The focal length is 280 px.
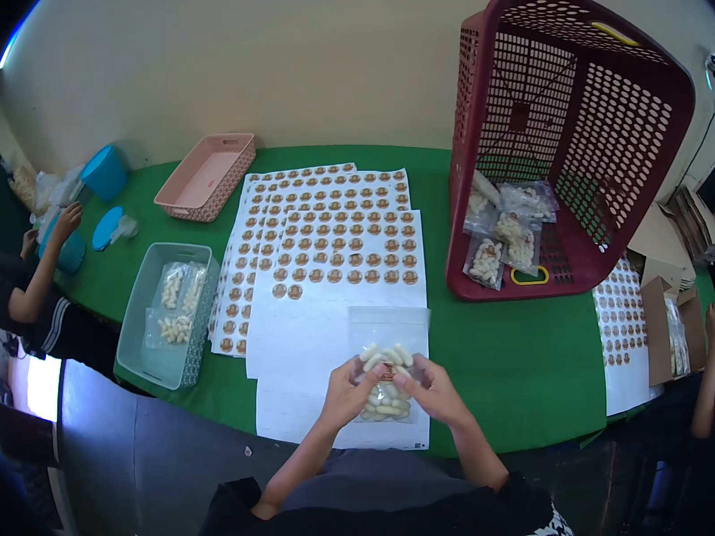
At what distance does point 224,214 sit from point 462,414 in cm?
70.9

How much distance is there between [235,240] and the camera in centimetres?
62.8

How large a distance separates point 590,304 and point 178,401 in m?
0.977

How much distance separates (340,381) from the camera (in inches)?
12.74

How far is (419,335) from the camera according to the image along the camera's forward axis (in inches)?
12.97

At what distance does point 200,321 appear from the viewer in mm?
500

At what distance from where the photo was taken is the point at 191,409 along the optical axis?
1.561ft

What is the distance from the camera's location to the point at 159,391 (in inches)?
17.68

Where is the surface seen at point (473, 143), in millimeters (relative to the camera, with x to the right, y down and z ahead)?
(139, -150, 285)

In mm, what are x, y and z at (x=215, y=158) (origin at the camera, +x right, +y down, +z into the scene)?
(-486, -364, 786)

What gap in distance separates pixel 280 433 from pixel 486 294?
494 mm

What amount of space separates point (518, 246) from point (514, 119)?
0.986ft

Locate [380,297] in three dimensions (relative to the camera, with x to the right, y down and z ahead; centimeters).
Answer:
(4.5, 5.8, 54.3)

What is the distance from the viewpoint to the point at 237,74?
1.498m

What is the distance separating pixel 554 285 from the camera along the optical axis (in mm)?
507

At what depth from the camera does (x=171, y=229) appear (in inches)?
27.27
